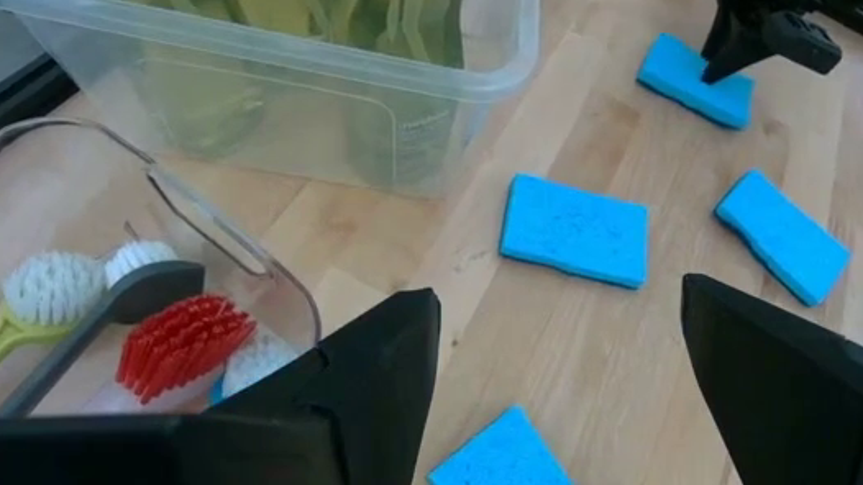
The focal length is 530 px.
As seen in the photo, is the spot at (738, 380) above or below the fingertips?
below
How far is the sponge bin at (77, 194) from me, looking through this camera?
321 millimeters
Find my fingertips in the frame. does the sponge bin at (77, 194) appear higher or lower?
higher
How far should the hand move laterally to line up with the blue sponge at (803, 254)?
right: 222 millimeters
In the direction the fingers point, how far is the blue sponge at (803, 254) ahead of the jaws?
279 millimeters
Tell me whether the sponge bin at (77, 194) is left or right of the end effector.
left
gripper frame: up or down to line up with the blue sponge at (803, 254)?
down
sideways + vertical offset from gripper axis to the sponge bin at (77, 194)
left: 272 millimeters / down: 50 millimeters
